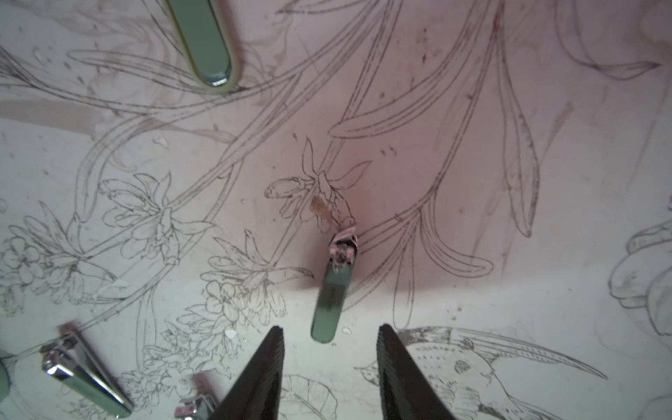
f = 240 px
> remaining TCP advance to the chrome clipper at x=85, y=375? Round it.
Looks like 0.01 m.
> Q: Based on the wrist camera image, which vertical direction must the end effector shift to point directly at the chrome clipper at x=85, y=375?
Needs to go down.
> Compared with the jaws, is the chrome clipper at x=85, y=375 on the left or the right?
Left for the chrome clipper at x=85, y=375.
